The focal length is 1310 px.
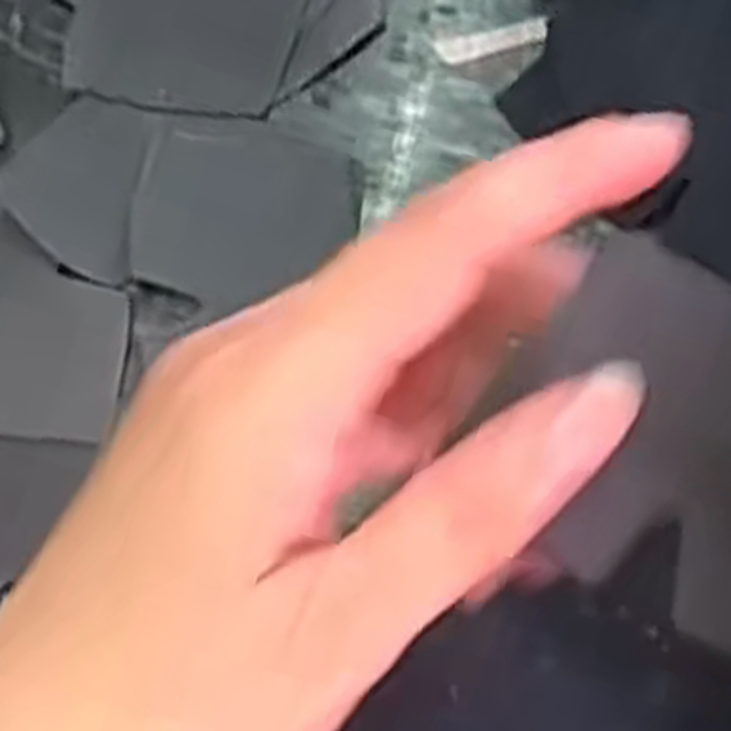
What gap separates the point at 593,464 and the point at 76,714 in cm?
8.5

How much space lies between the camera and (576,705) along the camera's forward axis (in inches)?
10.90

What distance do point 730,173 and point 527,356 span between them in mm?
119

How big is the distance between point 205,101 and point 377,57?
0.148 ft

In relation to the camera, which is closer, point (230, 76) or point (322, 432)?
point (322, 432)

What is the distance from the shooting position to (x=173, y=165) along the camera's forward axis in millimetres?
330

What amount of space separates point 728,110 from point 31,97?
172 mm

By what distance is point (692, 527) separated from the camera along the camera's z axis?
0.710 feet

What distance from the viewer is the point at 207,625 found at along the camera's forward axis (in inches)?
7.41

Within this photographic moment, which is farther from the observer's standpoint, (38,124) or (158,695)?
(38,124)

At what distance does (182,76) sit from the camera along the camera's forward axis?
334 millimetres

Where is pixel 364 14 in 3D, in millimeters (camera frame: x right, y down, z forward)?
(0, -90, 339)

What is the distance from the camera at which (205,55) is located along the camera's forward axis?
0.335 m

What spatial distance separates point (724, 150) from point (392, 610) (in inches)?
6.55

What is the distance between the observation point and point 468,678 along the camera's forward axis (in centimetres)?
28.1

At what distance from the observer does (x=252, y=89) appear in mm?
335

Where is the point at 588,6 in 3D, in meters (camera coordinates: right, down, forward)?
(0.054, -0.088, 0.321)

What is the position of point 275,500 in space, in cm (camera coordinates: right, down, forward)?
(-1.3, 1.9, 19.0)

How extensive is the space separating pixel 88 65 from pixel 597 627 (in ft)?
0.606

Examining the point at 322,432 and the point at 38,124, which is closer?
the point at 322,432

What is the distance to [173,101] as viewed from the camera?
1.090ft
